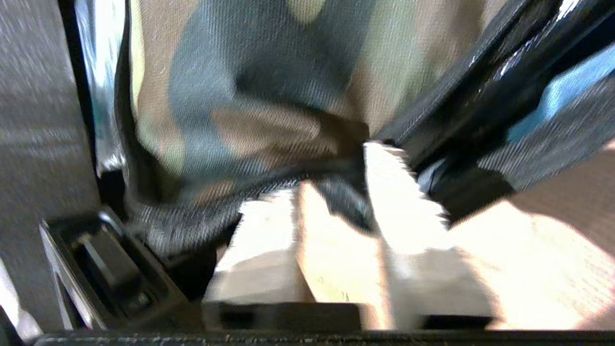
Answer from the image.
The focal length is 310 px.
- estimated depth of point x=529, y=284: 28 cm
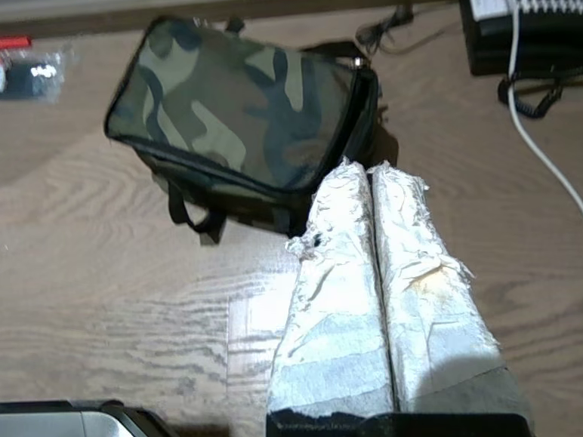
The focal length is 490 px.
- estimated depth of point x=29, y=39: 91 cm
